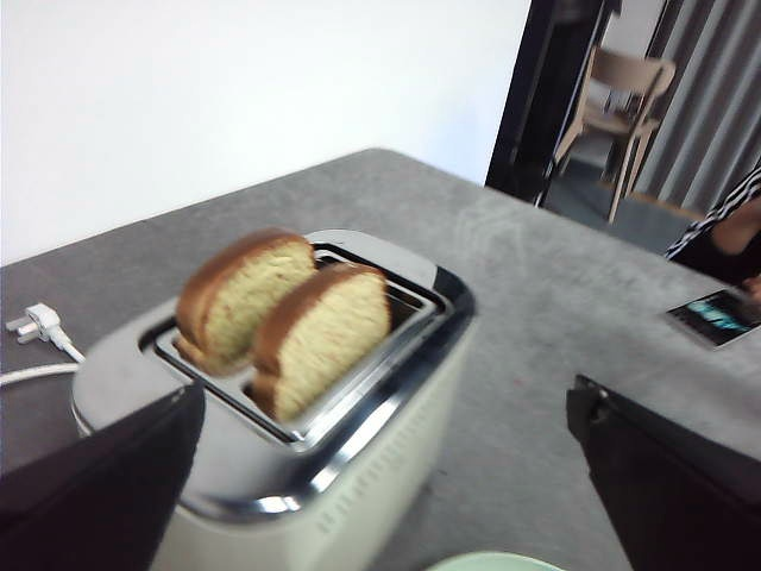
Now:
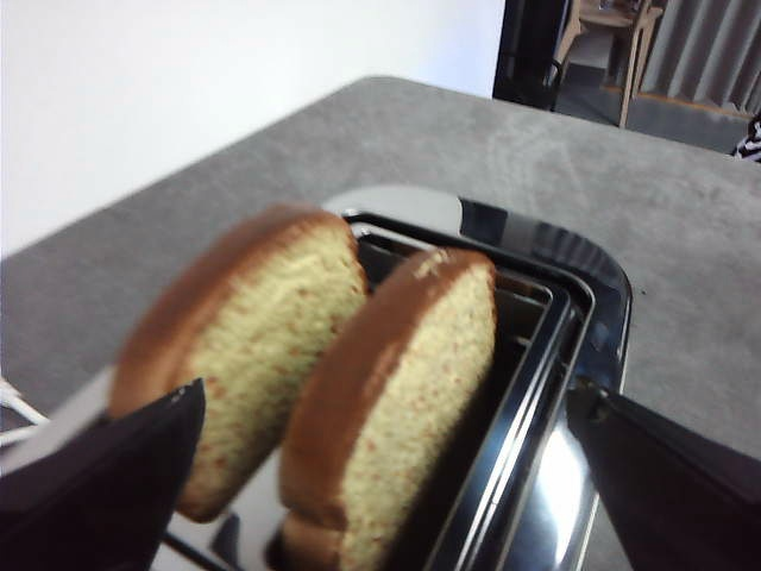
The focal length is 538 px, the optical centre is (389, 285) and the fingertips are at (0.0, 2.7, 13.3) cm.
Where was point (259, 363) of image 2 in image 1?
[251, 308]
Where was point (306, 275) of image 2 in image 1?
[283, 267]
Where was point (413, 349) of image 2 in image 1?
[324, 302]
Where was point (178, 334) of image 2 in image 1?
[215, 278]
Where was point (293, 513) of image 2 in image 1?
[257, 370]
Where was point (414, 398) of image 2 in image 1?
[324, 330]
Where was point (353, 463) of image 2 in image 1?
[287, 344]
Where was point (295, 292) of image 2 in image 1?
[275, 274]
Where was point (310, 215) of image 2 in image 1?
[290, 235]
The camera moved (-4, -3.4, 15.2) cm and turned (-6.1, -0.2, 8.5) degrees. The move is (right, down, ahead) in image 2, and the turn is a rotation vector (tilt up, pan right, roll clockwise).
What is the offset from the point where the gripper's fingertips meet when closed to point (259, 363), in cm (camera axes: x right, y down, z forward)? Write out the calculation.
Match in image 1: (251, 308)
Lens distortion: small
With the camera's turn undone = (251, 308) rotated by (6.1, 0.2, -8.5) degrees = (254, 271)
Parallax in y = 271 - 363 = -92 px
Pixels from centre = 271 - 285 = -14 px
Depth = (focal length × move down - pixels from centre × move ahead) / parallax = (538 × (-3.4) - (-14) × 15.2) / (-92) = (-1829.2 - (-212.8)) / (-92) = -1616.4 / (-92) = 17.6 cm
Right of the camera = (x - centre x) × depth / focal length = (259 - 389) × 17.6 / 538 = -4.3 cm
Down from the camera = (y - centre y) × depth / focal length = (363 - 285) × 17.6 / 538 = 2.6 cm
Offset = (right, down, depth) - fingertips = (-4.3, 2.6, 17.6) - (0.0, 2.7, 13.3) = (-4.3, -0.1, 4.3) cm
Would the fingertips close on that exact spot? no
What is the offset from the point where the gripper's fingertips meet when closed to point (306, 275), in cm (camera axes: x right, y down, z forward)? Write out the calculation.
Match in image 1: (283, 267)
Lens distortion: small
With the camera's turn undone = (283, 267) rotated by (6.1, 0.2, -8.5) degrees = (278, 225)
Parallax in y = 225 - 275 = -50 px
Pixels from centre = 225 - 285 = -60 px
Depth = (focal length × move down - pixels from centre × move ahead) / parallax = (538 × (-3.4) - (-60) × 15.2) / (-50) = (-1829.2 - (-912)) / (-50) = -917.2 / (-50) = 18.3 cm
Right of the camera = (x - centre x) × depth / focal length = (306 - 389) × 18.3 / 538 = -2.8 cm
Down from the camera = (y - centre y) × depth / focal length = (275 - 285) × 18.3 / 538 = -0.3 cm
Offset = (right, down, depth) - fingertips = (-2.8, -0.3, 18.3) - (0.0, 2.7, 13.3) = (-2.8, -3.0, 5.0) cm
Would the fingertips close on that exact spot? no
